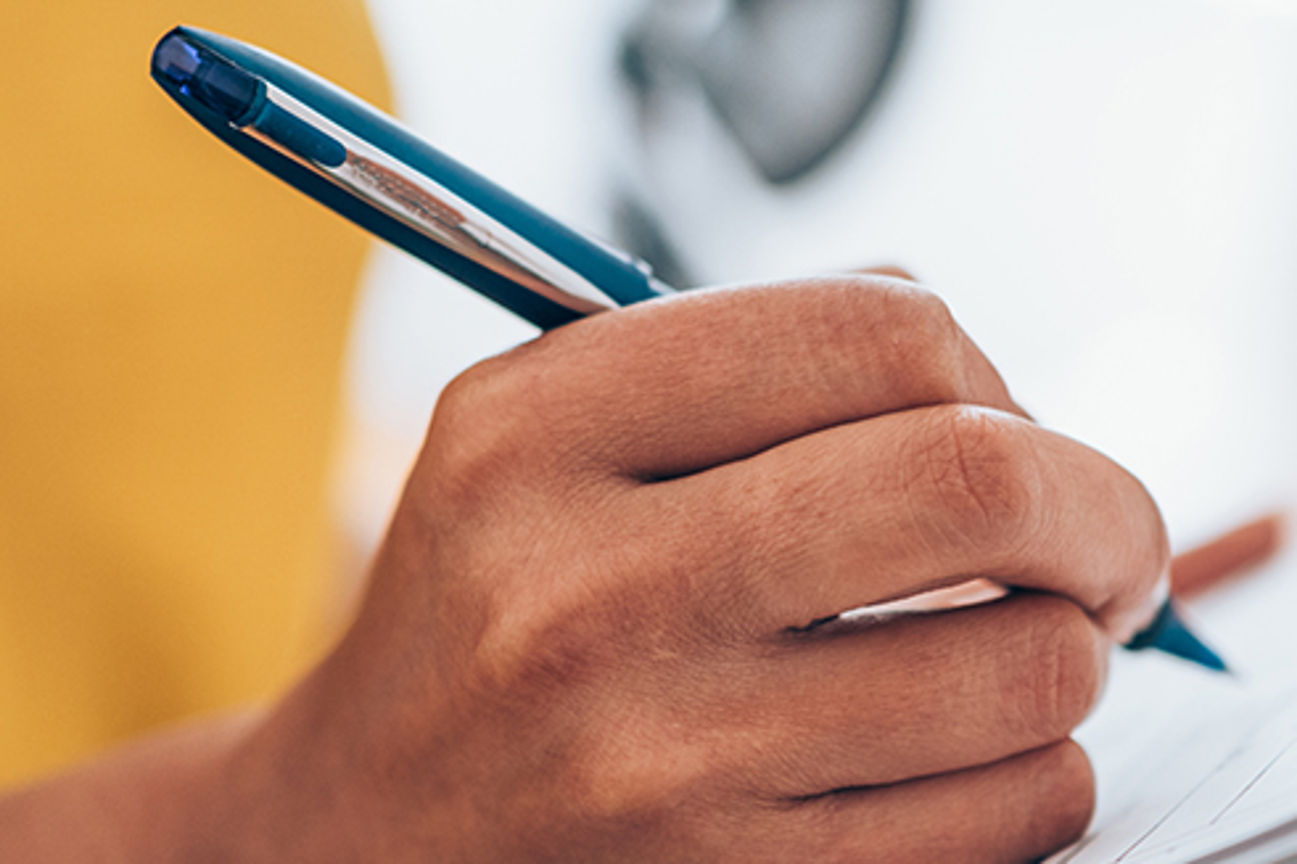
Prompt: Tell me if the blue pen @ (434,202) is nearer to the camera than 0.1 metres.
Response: No

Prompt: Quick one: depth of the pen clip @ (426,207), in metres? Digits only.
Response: 0.230

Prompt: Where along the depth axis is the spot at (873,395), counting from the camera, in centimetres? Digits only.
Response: 22.5

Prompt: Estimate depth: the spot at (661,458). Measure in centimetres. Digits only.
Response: 22.6

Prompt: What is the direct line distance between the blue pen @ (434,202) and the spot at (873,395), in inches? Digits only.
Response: 2.1

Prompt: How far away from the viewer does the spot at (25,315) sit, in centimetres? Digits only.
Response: 33.2

